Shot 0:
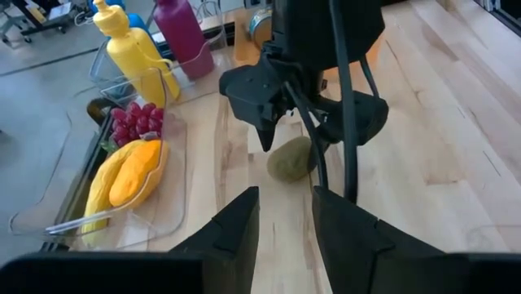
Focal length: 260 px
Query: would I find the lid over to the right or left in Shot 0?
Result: Left
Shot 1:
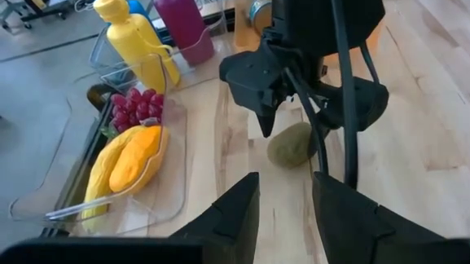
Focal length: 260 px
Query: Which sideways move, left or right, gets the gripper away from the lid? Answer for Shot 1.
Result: Right
